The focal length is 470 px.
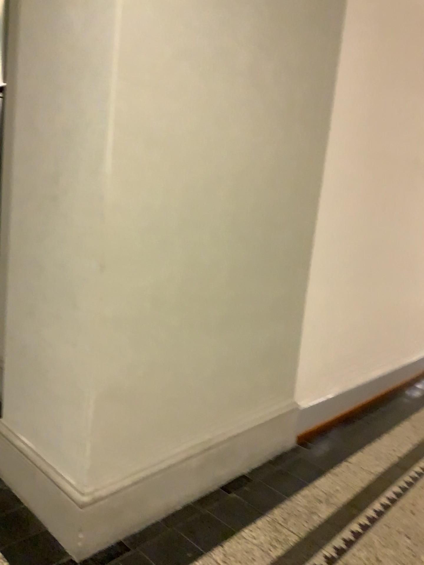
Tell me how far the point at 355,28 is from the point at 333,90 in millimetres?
389

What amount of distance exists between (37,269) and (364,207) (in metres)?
2.06

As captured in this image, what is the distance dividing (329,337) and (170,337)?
4.63 ft

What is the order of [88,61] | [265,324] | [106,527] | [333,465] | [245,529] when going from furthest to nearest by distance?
[333,465] → [265,324] → [245,529] → [106,527] → [88,61]

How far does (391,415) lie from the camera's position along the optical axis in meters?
3.57

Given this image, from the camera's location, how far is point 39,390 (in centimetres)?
209

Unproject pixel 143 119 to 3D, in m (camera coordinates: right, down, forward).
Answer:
(-0.24, -0.56, 1.66)

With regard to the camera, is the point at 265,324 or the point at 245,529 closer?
the point at 245,529

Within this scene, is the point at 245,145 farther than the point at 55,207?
Yes

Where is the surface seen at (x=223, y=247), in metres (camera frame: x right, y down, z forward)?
(0.05, -0.13, 2.10)

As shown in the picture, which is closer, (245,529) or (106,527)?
(106,527)

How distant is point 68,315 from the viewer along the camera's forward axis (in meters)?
1.90

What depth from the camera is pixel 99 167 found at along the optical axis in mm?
1697

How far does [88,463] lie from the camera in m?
1.81

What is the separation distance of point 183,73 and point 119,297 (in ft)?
2.88

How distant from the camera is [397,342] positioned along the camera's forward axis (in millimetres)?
3889

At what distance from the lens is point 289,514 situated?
7.32ft

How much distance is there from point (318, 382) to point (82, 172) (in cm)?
201

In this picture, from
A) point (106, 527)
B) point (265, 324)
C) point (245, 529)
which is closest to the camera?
point (106, 527)

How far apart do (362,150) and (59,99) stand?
1.85m

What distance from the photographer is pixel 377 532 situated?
2.18m

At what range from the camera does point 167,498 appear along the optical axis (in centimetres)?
208

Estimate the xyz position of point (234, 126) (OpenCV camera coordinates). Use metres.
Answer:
(0.10, -0.65, 2.01)
